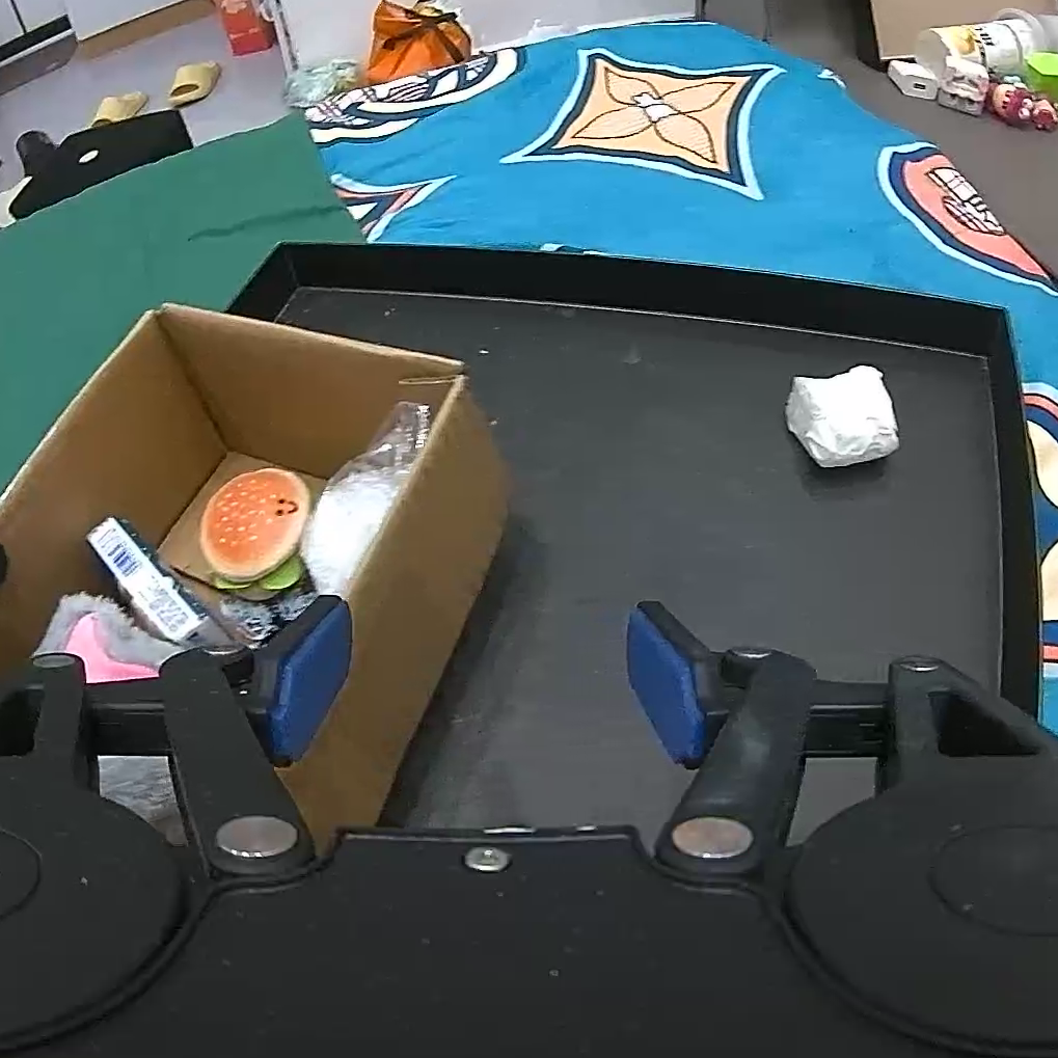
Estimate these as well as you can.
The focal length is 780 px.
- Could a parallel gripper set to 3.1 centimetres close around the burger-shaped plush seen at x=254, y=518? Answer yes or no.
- no
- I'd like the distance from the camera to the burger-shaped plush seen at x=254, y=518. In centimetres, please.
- roughly 30.3 centimetres
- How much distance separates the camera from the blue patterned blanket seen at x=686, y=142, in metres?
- roughly 0.516 metres
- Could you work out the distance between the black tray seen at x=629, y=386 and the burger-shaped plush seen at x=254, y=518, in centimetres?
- roughly 18.6 centimetres
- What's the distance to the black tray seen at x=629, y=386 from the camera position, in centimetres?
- roughly 37.2 centimetres
